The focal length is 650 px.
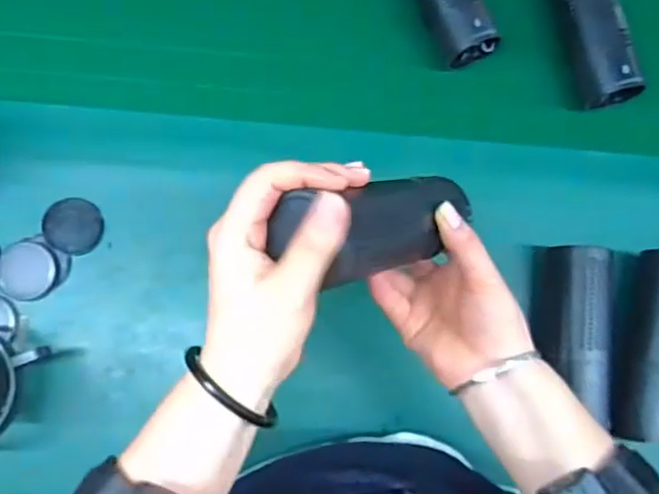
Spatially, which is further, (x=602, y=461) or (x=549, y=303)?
(x=549, y=303)

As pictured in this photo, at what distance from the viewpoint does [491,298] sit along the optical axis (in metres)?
0.39

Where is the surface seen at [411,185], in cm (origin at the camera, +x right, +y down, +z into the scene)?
(5.0, -3.7, 39.8)

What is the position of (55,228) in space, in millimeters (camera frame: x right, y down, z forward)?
(-242, -16, 569)

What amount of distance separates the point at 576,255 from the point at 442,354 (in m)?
0.21

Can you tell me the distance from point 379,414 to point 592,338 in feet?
0.63

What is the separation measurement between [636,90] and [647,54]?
0.14 m

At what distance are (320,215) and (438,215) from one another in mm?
114

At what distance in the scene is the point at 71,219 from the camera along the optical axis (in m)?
0.57

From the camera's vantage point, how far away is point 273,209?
12.95 inches

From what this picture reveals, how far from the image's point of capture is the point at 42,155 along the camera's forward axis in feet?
2.07

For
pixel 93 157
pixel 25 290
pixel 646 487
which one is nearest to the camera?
pixel 646 487

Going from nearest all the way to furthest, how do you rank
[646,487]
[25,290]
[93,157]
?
[646,487], [25,290], [93,157]

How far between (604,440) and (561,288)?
0.639ft

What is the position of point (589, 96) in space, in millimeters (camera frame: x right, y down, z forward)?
(244, -141, 611)

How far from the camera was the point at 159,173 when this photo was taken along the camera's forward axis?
27.07 inches

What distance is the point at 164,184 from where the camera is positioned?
2.265 ft

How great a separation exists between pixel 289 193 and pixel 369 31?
0.42 meters

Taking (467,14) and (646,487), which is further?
(467,14)

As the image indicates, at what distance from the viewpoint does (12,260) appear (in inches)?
22.32

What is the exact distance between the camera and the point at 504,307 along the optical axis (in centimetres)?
39.2

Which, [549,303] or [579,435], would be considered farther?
[549,303]

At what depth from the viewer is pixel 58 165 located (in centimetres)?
64.1
